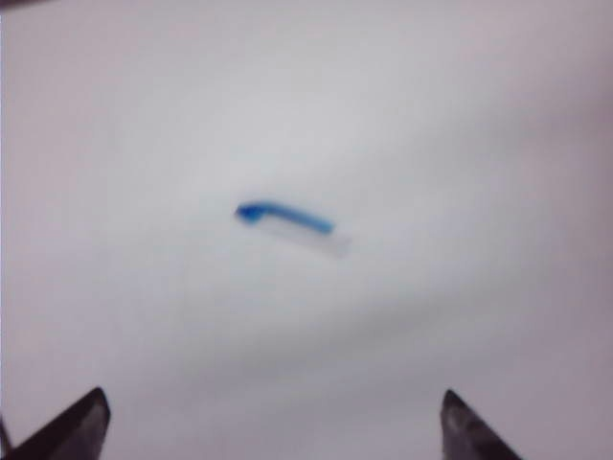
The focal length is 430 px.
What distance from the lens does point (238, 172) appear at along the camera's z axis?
0.246m

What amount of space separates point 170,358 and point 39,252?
0.313 feet

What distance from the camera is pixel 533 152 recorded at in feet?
0.793

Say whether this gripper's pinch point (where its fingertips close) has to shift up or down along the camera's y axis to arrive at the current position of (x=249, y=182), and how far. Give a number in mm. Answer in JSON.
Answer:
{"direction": "up", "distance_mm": 65}

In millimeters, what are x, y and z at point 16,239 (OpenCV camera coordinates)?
(-169, 5, 248)

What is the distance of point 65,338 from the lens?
24.8cm

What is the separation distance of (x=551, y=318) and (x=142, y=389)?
0.231 meters

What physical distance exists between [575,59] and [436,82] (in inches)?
3.06

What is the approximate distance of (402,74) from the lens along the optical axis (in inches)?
9.64

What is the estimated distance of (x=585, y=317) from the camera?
0.238 m

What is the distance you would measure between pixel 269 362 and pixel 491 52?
0.701ft

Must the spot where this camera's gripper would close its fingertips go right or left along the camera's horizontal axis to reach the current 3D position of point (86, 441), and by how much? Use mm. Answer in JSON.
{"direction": "left", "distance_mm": 39}

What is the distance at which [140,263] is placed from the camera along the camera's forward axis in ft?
0.810

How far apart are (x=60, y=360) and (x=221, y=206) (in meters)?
0.126

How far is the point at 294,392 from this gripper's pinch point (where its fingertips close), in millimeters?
158

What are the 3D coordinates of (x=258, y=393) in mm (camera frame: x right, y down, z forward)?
(-32, 91, 245)

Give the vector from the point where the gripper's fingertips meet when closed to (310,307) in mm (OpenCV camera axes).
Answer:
(7, 5, 149)

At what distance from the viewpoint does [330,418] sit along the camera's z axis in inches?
9.57

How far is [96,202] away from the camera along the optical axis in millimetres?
248

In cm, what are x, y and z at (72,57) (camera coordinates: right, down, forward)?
(-13.8, -9.9, 24.9)

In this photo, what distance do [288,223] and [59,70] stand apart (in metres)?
0.157

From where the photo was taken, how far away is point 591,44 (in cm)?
24.2
